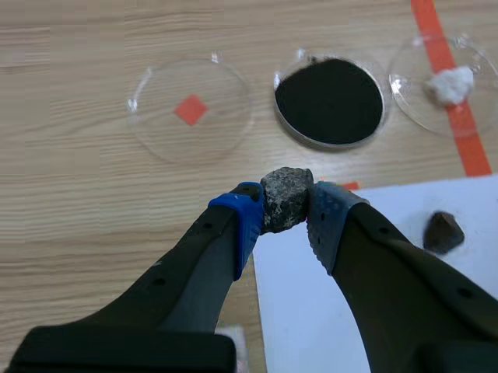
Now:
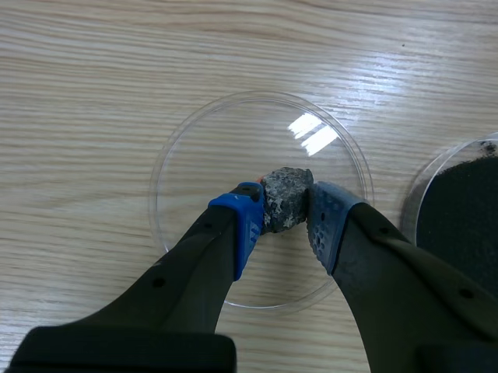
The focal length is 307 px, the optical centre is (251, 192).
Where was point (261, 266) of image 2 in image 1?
[195, 137]
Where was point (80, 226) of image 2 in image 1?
[86, 139]
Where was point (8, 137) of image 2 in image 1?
[39, 101]
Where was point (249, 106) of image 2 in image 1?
[174, 61]
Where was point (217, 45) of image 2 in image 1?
[151, 36]
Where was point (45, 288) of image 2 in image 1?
[68, 176]
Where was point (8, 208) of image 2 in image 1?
[42, 138]
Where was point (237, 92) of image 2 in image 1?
[166, 56]
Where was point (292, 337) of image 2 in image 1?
[221, 172]
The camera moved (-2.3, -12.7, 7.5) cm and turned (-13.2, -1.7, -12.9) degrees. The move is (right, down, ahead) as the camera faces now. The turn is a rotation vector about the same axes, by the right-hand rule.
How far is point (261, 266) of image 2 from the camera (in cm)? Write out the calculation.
Same point in image 1: (195, 137)
Lens distortion: small
Corrected for the turn = (195, 137) rotated by (13.2, 1.7, 12.9) degrees = (223, 49)
Disparity in y = 49 - 266 = -217 px
Pixels from centre = 49 - 192 = -143 px
Depth = (focal length * move down - pixels from centre * move ahead) / disparity = (307 * (-12.7) - (-143) * 7.5) / (-217) = (-3898.9 - (-1072.5)) / (-217) = -2826.4 / (-217) = 13.0 cm
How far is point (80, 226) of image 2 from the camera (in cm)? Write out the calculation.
Same point in image 1: (86, 139)
Lens distortion: small
Corrected for the turn = (86, 139) rotated by (13.2, 1.7, 12.9) degrees = (109, 25)
Disparity in y = 25 - 226 = -201 px
Pixels from centre = 25 - 192 = -167 px
Depth = (focal length * move down - pixels from centre * move ahead) / disparity = (307 * (-12.7) - (-167) * 7.5) / (-201) = (-3898.9 - (-1252.5)) / (-201) = -2646.4 / (-201) = 13.2 cm
